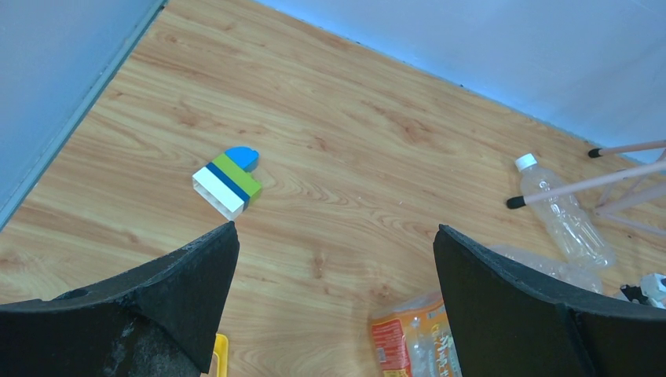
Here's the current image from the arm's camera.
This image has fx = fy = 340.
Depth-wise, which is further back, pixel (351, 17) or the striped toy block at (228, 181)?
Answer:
Pixel (351, 17).
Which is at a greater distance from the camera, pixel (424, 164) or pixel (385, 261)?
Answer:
Pixel (424, 164).
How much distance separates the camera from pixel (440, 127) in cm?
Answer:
Around 59.9 cm.
